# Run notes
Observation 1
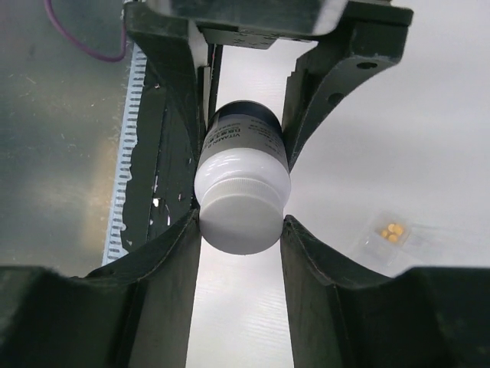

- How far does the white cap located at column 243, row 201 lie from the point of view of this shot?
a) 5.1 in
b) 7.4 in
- a
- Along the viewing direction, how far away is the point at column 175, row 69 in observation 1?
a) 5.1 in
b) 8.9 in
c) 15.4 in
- a
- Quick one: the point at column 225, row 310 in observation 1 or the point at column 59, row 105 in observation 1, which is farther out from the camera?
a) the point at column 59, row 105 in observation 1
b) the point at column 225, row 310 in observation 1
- a
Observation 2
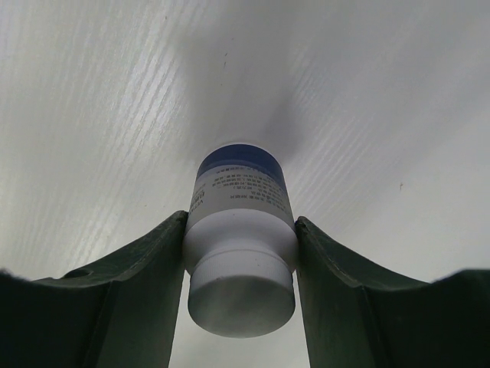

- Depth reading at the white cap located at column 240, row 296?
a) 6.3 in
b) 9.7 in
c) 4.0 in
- c
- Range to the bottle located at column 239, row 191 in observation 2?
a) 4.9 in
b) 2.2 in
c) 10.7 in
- a
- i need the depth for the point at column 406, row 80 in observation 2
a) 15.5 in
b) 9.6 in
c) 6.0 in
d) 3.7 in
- c
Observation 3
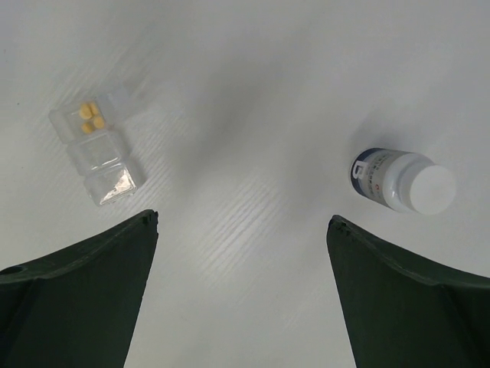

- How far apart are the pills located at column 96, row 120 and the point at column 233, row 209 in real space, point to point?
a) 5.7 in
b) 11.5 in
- a
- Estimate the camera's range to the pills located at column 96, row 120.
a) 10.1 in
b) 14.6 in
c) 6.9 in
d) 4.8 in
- a
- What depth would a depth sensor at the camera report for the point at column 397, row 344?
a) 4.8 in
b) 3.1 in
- b
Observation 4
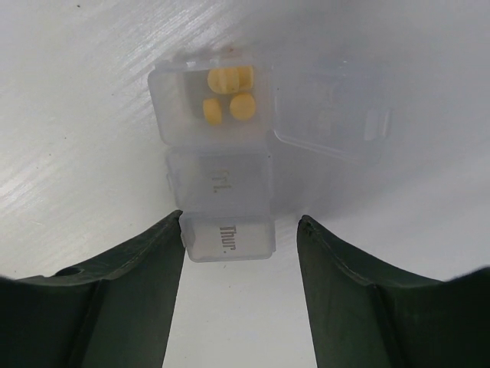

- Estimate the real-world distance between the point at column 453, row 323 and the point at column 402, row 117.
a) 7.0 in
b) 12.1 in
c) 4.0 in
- c
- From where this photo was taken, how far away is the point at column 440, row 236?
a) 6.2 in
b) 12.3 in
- a
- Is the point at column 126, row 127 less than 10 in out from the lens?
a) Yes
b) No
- a
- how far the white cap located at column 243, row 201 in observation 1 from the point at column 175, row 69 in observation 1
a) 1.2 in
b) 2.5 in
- b
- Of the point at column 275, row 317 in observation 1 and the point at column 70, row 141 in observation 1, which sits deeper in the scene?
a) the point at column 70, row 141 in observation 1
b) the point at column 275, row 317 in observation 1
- a
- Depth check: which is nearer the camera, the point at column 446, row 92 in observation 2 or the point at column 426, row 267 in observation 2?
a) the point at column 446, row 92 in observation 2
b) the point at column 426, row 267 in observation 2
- a
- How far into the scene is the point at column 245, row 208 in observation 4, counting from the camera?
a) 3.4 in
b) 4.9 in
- b
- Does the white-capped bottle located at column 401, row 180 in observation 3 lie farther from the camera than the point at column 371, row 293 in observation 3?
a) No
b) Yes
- b
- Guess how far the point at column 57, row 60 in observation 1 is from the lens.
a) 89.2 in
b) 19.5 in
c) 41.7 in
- b
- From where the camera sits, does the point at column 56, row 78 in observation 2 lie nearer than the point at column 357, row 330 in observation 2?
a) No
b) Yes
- a
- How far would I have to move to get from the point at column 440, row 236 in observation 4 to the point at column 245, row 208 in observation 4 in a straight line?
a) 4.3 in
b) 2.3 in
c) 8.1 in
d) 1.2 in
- a
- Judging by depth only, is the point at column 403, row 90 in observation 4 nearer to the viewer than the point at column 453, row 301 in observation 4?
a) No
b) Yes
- a
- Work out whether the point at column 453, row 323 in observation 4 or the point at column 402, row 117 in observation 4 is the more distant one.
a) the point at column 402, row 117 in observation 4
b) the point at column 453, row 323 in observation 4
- a
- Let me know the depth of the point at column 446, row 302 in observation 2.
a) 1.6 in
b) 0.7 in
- a
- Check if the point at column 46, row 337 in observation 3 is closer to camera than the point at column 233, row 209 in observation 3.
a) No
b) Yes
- b
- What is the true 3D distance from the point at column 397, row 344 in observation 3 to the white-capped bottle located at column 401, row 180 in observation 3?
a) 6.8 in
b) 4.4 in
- a
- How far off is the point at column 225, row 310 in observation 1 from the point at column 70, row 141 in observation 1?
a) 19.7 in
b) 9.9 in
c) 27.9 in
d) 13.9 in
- d
